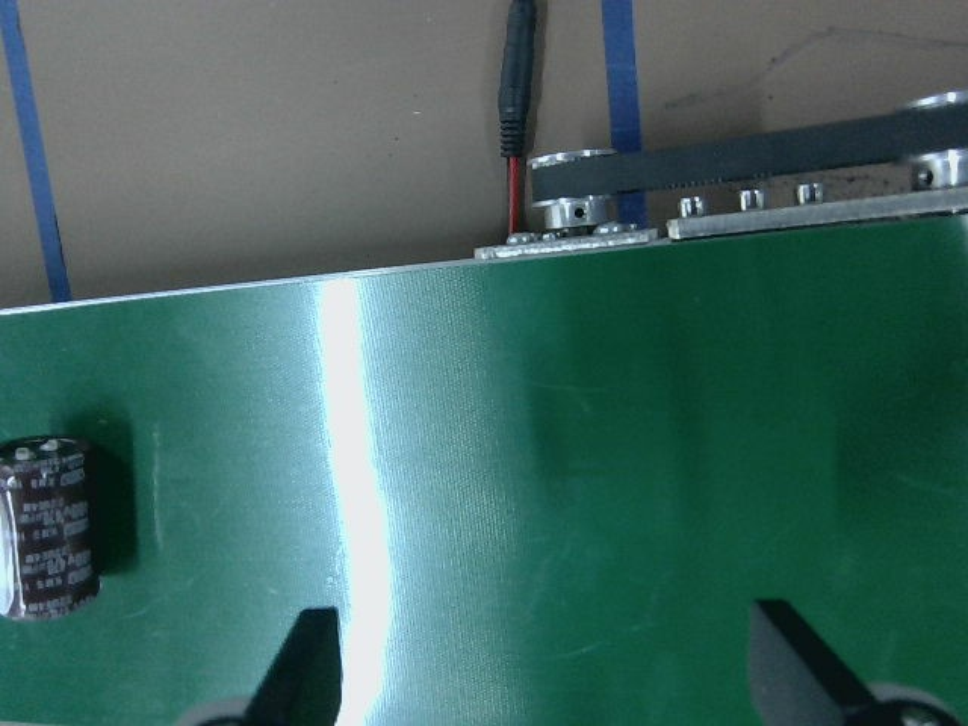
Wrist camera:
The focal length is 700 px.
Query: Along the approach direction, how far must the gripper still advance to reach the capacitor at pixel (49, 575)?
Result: 0.062 m in the pointing direction.
